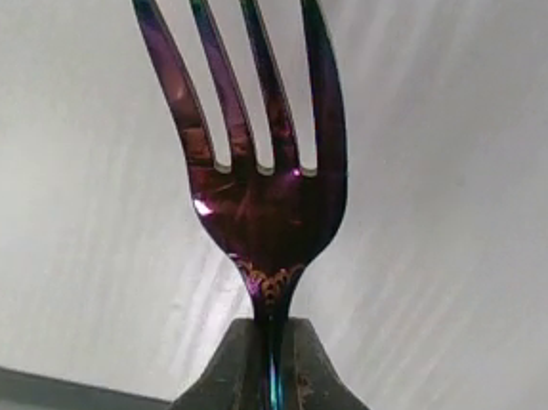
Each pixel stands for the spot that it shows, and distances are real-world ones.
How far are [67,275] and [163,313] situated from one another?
2.7 cm

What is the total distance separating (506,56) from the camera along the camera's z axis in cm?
15.1

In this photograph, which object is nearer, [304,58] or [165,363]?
[304,58]

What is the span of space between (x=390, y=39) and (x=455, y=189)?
4.3 centimetres

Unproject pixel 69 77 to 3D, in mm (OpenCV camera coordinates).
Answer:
(-42, -26, 154)

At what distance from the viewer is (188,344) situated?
8.28 inches

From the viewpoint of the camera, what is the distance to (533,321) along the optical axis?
20.4 centimetres

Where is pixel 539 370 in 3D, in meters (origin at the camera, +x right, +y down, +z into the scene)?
(0.079, 0.050, 0.219)

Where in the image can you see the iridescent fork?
(254,174)

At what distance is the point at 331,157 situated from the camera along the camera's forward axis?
12.3cm

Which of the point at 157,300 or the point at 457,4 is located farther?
the point at 157,300

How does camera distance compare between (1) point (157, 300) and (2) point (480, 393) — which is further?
(2) point (480, 393)

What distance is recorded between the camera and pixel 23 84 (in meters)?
0.155

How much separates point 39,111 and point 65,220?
0.101 feet

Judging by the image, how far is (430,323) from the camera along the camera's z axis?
20.5 centimetres

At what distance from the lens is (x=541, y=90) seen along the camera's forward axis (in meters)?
0.156

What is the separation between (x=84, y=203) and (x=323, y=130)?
0.249 feet

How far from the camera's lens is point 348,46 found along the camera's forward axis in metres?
0.149
